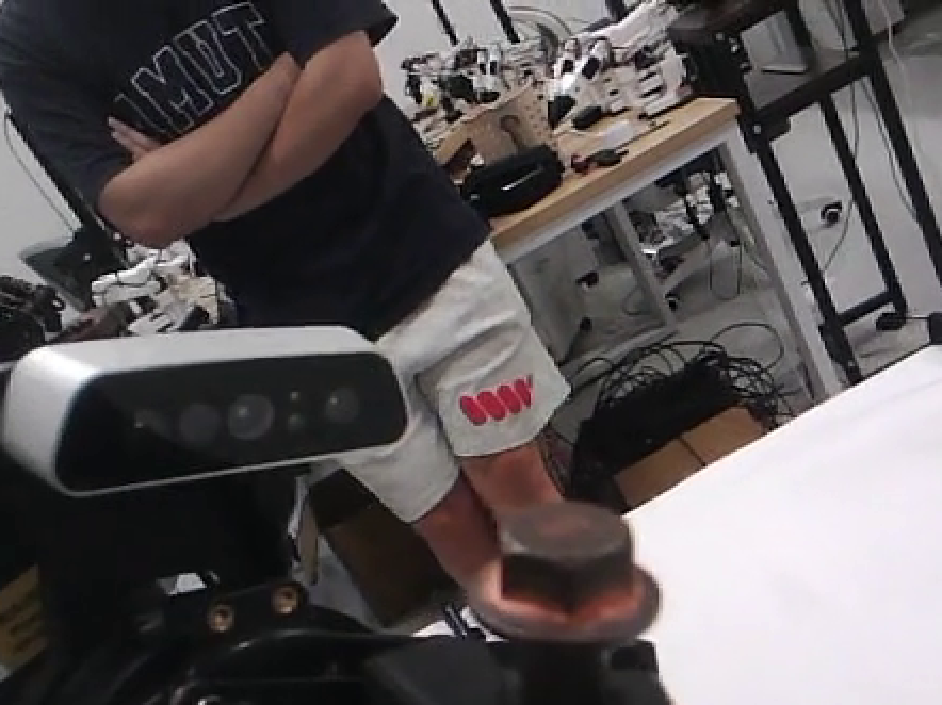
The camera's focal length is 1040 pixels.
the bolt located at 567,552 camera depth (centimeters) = 9.9
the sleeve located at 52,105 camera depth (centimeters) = 117.7
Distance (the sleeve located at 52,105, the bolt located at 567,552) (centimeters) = 128.6
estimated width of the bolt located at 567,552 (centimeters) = 1.2
